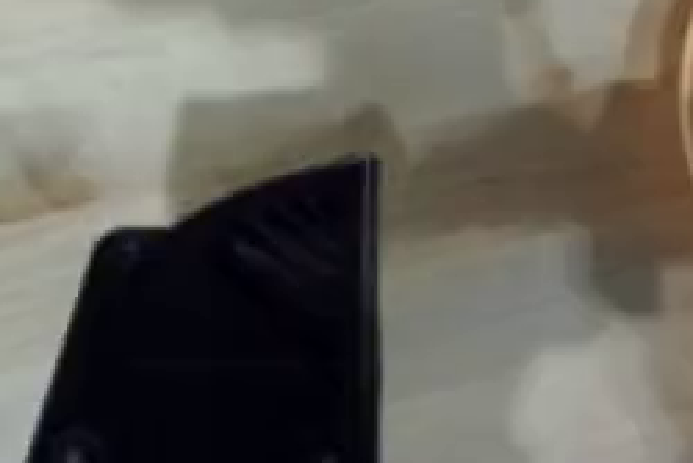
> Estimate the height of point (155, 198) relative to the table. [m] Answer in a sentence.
It's 0.000 m up.
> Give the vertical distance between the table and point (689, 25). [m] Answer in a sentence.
It's 0.015 m up.
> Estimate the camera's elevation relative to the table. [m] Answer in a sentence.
The camera is at 0.339 m.
